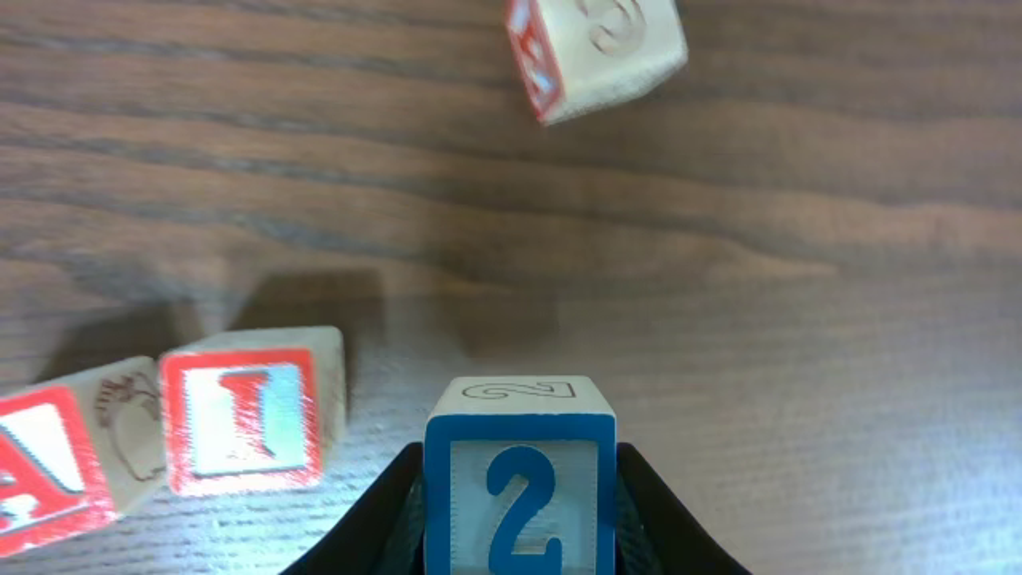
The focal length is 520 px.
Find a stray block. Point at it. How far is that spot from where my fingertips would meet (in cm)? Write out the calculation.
Where the fingertips would meet: at (510, 472), depth ≈ 9.5 cm
Stray block: at (80, 424), depth ≈ 10.1 cm
Ahead = object depth − fingertip depth = 10.1 − 9.5 = 0.6 cm
Right of the fingertips ≈ -8.5 cm
Down from the fingertips ≈ -0.7 cm
Total distance = √(ahead² + right² + down²) = √(0.6² + (-8.5)² + (-0.7)²) = 8.5 cm
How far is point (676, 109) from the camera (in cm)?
14.6
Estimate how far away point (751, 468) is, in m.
0.156
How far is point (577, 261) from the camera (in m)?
0.144
